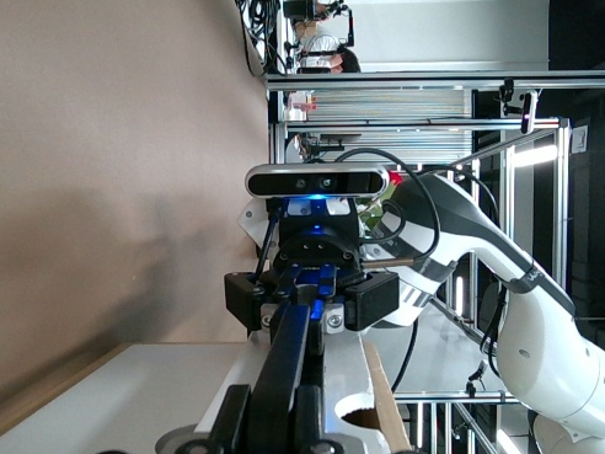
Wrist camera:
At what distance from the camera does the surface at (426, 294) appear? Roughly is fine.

54 centimeters

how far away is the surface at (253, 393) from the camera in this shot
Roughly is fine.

14 centimeters

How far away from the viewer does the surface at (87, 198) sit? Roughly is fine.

35 centimeters

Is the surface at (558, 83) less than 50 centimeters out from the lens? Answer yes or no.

No

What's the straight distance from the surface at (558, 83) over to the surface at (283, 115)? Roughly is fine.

99 centimeters

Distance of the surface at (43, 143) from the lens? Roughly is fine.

29 centimeters

